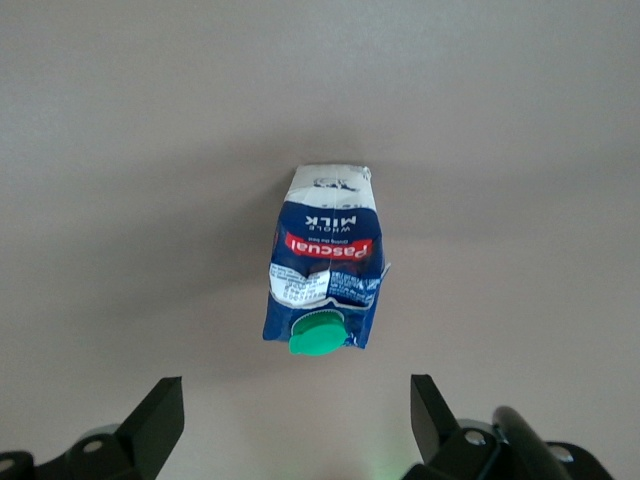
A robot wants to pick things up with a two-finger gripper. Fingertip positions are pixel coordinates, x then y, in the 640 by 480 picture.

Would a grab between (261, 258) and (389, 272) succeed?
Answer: Yes

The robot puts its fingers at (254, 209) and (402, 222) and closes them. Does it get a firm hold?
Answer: No

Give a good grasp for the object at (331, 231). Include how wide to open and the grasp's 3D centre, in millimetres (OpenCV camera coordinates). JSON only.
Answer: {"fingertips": [[254, 273], [383, 285]], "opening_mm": 81, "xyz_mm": [-2, 24, 243]}

